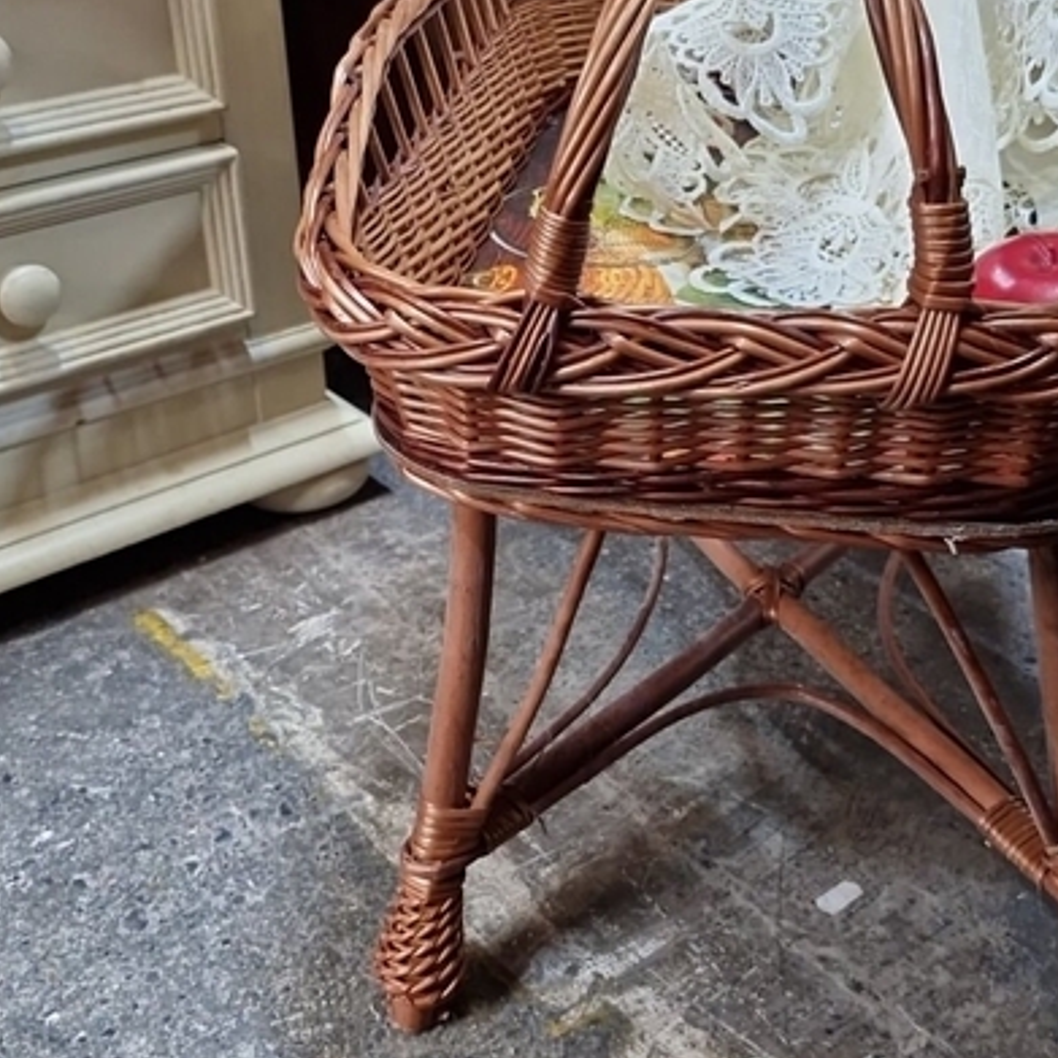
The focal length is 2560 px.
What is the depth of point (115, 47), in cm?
136.1
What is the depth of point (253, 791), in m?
1.32
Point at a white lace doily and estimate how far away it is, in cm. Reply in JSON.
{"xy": [832, 131], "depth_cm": 124.4}
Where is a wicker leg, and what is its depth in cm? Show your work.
Pixel: (442, 799)
Opposite edges: (415, 1026), (480, 518)
Span in pixels = sqrt((480 - 415)^2 + (1026 - 518)^2) = 512 px
Physical span ≈ 23.5 cm
Depth = focal length * physical span / span in pixels = 2560 * 23.5 / 512 = 117.5 cm
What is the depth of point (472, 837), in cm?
118.1
